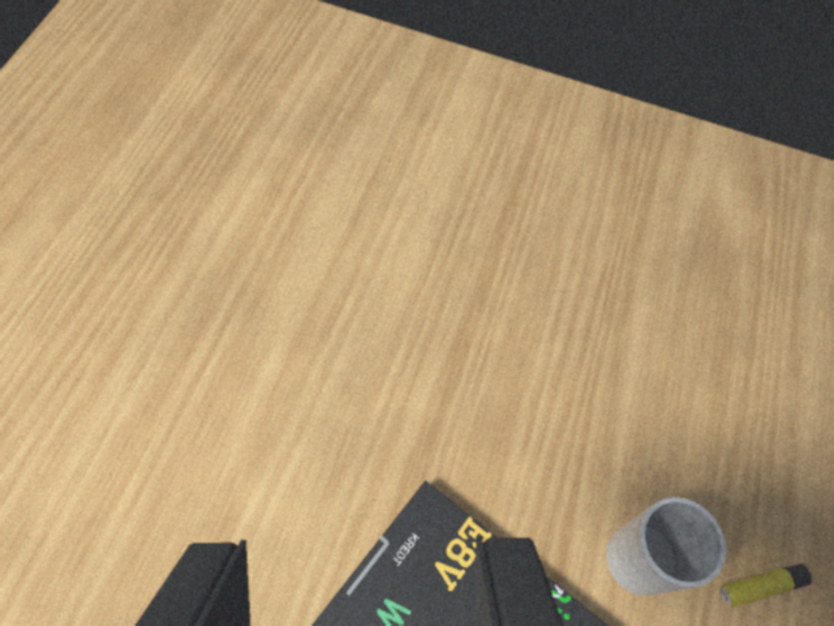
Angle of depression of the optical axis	63°
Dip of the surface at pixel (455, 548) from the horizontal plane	0°
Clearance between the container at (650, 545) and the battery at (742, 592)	2.2 centimeters
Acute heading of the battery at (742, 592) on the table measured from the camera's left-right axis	14°
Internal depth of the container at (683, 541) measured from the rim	4.6 centimeters
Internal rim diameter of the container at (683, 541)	3.3 centimeters
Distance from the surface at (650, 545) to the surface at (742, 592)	4.5 centimeters
